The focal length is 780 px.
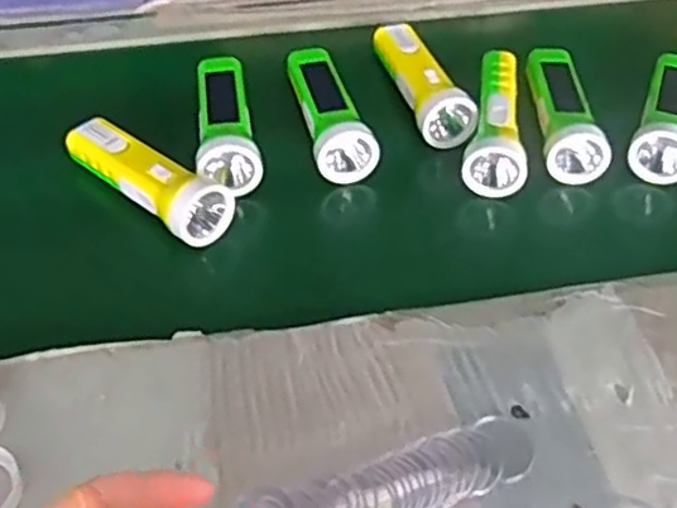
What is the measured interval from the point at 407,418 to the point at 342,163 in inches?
9.11

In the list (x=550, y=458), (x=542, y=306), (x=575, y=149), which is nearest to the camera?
(x=550, y=458)

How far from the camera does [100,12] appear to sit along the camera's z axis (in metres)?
0.786

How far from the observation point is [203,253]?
624 mm

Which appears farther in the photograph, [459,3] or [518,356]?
[459,3]

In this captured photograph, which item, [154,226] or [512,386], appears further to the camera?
[154,226]

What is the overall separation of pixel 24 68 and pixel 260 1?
33.1cm

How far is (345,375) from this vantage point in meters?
0.522

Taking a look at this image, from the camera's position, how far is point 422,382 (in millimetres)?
519

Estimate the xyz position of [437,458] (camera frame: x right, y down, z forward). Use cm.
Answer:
(6.1, 12.5, 48.0)

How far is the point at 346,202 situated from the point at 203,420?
0.250 metres

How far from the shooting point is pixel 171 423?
49.3 cm

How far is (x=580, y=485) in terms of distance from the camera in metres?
0.474

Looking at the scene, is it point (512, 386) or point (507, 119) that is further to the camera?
point (507, 119)

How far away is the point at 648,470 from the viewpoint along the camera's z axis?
477mm

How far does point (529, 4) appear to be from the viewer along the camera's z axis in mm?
809

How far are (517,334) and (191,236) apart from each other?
0.252 metres

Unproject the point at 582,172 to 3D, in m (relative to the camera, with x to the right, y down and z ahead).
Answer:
(0.202, -0.067, 0.632)

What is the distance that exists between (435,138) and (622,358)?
0.797 feet

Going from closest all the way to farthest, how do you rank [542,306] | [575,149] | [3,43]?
1. [542,306]
2. [575,149]
3. [3,43]

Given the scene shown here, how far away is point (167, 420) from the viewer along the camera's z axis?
1.626 ft

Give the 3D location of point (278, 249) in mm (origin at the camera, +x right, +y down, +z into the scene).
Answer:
(-50, -4, 658)

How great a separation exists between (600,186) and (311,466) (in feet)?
1.176
